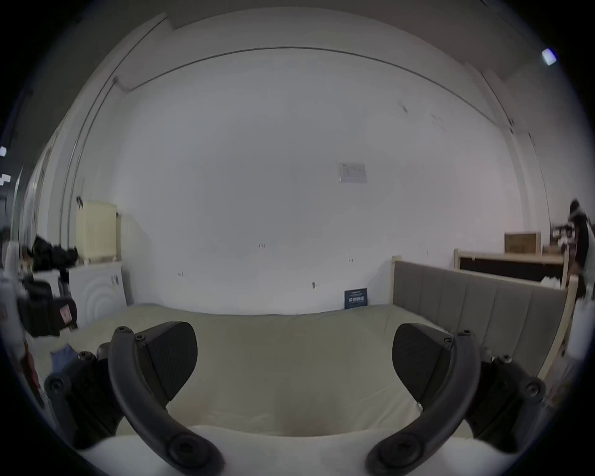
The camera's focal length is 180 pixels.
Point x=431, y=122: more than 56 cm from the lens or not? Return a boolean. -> True
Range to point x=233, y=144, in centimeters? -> 115 cm.
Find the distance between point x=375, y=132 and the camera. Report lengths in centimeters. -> 124 cm.
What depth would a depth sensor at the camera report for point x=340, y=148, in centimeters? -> 121 cm.
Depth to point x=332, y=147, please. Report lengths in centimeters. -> 121 cm.
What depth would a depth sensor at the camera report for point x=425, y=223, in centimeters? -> 126 cm.
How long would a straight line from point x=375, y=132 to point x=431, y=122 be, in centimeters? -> 92 cm.
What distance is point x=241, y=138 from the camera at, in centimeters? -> 116 cm.
